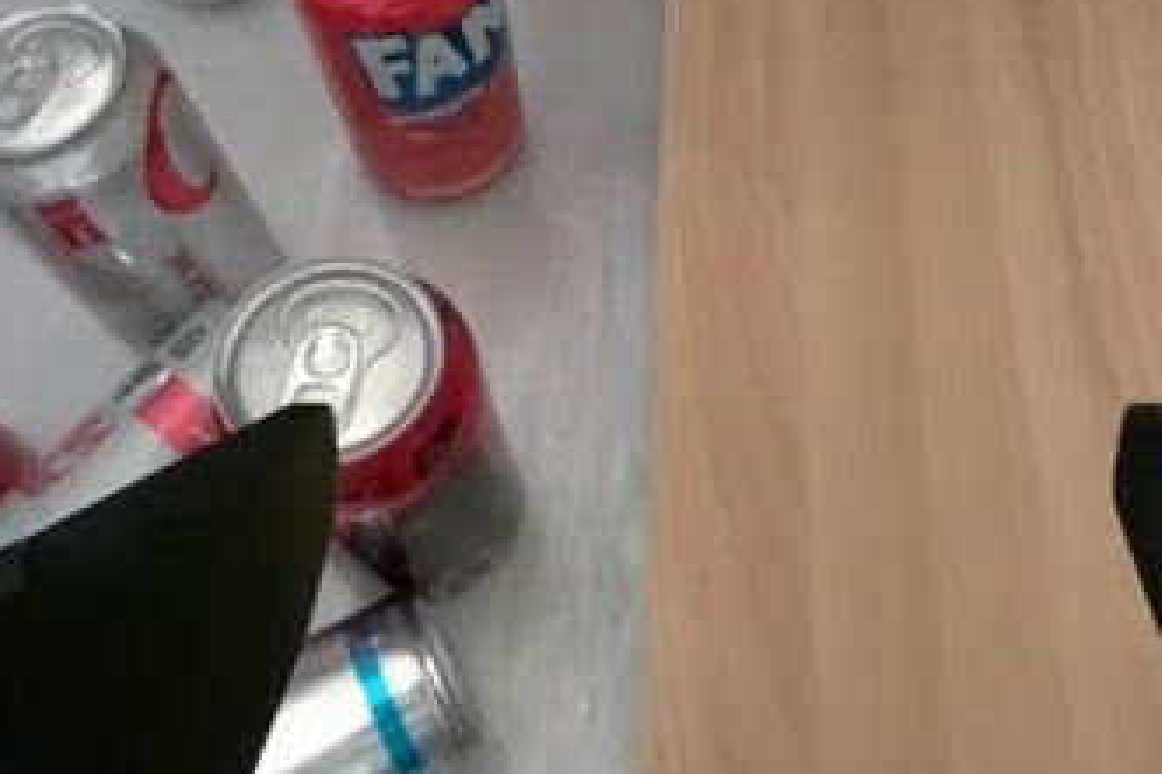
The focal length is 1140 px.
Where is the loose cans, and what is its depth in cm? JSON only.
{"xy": [400, 19], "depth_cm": 33.3}
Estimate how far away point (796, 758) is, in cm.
29.5
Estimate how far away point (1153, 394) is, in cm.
33.9
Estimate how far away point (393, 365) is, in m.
0.267
